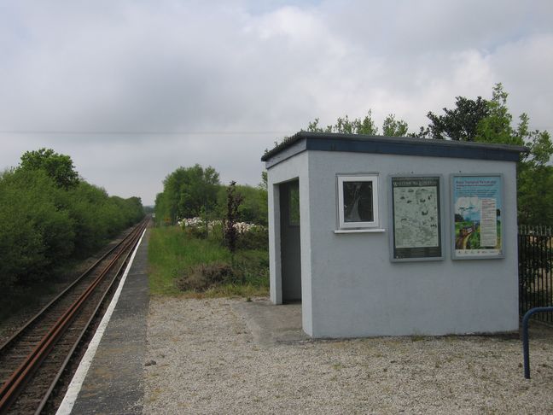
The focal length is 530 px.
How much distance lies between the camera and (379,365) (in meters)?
6.92

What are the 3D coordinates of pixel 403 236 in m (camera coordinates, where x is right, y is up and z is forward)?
(2.02, -0.46, 8.41)

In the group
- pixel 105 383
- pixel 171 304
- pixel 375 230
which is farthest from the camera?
pixel 171 304

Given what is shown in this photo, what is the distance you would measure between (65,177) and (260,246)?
31.7 m

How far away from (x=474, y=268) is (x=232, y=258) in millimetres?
9133

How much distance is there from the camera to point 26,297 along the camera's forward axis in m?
15.7

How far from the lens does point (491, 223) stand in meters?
8.58

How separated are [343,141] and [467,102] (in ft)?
57.6

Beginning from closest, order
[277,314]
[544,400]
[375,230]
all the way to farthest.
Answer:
[544,400]
[375,230]
[277,314]

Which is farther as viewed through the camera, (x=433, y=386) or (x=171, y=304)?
(x=171, y=304)

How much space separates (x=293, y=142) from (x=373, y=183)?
1.54 meters

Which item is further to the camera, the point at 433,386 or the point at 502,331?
the point at 502,331

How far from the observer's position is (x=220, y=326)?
9.92 meters

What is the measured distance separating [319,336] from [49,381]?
13.2 feet

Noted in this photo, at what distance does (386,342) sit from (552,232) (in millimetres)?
3376

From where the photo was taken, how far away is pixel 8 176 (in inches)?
994

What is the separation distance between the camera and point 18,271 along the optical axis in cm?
1444

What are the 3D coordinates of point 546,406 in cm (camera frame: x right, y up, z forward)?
(275, -202, 537)

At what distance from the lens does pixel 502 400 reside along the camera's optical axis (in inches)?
218

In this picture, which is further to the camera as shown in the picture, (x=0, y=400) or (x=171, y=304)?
(x=171, y=304)

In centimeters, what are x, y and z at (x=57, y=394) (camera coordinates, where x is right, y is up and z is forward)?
(-278, -238, 670)

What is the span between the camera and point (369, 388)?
605 centimetres

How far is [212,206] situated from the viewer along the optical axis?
109ft
